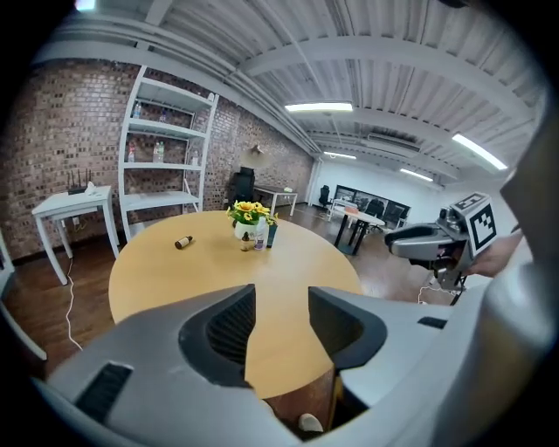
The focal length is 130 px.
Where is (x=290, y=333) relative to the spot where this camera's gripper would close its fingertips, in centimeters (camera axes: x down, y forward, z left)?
(20.7, 13.5, -1.0)

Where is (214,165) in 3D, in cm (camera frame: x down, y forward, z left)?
(-101.1, 222.0, 127.4)

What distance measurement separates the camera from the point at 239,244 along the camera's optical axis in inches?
22.02

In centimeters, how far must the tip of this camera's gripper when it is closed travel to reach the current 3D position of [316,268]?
44.7

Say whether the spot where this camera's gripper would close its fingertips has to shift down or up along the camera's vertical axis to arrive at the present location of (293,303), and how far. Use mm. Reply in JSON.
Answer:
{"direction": "down", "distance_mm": 182}

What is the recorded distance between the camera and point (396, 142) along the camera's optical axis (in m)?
2.359

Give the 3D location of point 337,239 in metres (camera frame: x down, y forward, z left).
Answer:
(0.415, 2.542, -1.117)

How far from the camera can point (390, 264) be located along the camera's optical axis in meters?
2.203

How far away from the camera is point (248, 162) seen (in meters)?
0.623

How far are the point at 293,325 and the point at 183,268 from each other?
0.360 metres

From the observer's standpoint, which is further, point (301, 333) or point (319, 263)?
point (319, 263)

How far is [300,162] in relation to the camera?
5035 millimetres

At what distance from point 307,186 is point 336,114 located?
4.102 meters

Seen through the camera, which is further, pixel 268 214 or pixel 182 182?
pixel 182 182

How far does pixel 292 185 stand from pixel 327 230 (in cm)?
242.8

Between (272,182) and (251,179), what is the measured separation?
4.389 feet

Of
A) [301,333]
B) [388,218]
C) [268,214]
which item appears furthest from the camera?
[388,218]

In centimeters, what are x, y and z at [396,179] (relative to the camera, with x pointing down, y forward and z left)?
(-160.2, 421.8, -456.7)

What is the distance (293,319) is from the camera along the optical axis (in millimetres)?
283

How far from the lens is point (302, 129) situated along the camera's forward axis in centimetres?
337.4

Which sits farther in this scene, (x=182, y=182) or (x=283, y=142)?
(x=283, y=142)

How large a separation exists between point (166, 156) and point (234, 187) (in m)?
1.499

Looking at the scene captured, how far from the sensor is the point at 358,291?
407 millimetres

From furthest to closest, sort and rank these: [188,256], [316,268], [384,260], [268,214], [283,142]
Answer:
1. [283,142]
2. [384,260]
3. [268,214]
4. [316,268]
5. [188,256]

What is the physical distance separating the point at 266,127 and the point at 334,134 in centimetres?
231.8

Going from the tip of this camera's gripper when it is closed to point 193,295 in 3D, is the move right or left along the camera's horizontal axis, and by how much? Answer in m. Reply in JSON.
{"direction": "left", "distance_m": 0.237}

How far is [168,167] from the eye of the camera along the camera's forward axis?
111.9 centimetres
